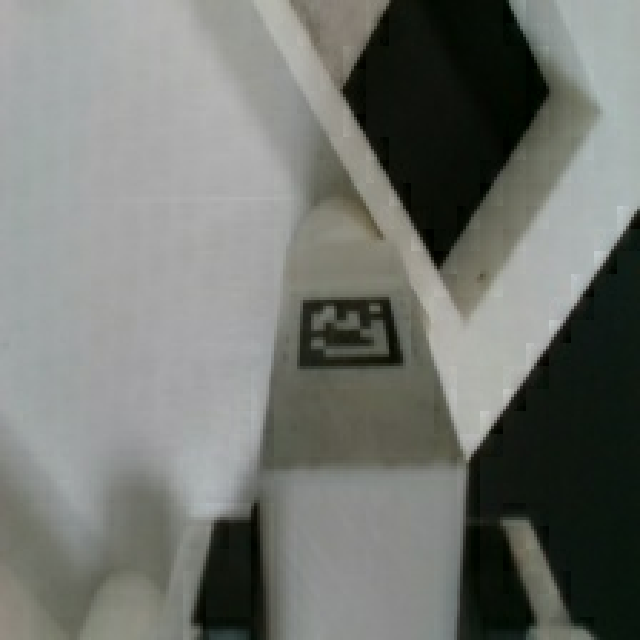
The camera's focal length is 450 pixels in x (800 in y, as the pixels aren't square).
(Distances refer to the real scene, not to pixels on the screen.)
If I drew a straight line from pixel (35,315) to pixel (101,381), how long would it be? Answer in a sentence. distance from pixel (35,315) to pixel (101,381) is roughly 24 mm
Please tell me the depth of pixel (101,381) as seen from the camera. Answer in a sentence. From where the picture was taken, pixel (101,381) is about 156 mm away.
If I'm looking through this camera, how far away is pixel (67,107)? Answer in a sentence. Pixel (67,107) lies at roughly 138 mm from the camera.
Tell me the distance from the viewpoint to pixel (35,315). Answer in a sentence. The depth of pixel (35,315) is 151 mm.
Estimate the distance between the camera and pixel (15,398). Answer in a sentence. Pixel (15,398) is at a depth of 157 mm.
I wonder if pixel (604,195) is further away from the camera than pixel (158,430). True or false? false
